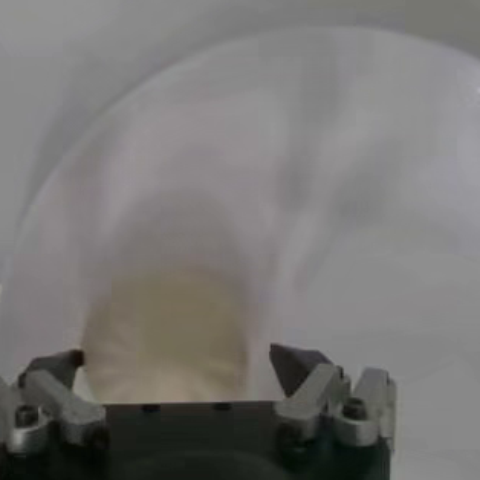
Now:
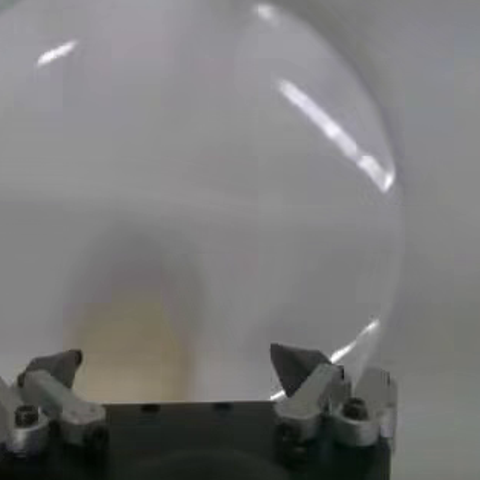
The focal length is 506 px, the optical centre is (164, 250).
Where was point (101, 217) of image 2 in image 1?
[250, 333]
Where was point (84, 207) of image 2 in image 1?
[231, 317]
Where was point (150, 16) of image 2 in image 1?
[357, 81]
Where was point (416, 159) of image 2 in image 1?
out of view
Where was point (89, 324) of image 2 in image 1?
hidden
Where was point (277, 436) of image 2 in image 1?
on the gripper
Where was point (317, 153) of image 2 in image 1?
out of view
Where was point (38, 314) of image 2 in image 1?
hidden
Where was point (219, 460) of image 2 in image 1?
on the gripper
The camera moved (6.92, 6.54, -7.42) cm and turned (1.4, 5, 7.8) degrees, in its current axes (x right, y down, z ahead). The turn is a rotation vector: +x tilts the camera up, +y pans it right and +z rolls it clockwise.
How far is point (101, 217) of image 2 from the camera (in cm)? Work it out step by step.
Same point in image 1: (250, 333)
Lens distortion: small
With the camera's turn undone = (250, 333) rotated by (-1.4, -5, -7.8) degrees = (217, 335)
Shift in y = 335 - 217 = 118 px
Pixels from centre = 335 - 250 = 85 px
Depth = (focal length * move down - pixels from centre * move ahead) / shift = (506 * 6.54 - 85 * (-7.42)) / 118 = (3309.24 - (-630.7)) / 118 = 3939.94 / 118 = 33.4 cm
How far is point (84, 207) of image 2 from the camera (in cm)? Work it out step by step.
Same point in image 1: (231, 317)
Lens distortion: small
With the camera's turn undone = (231, 317) rotated by (-1.4, -5, -7.8) degrees = (196, 322)
Shift in y = 322 - 207 = 115 px
Pixels from centre = 322 - 250 = 72 px
Depth = (focal length * move down - pixels from centre * move ahead) / shift = (506 * 6.54 - 72 * (-7.42)) / 115 = (3309.24 - (-534.24)) / 115 = 3843.48 / 115 = 33.4 cm
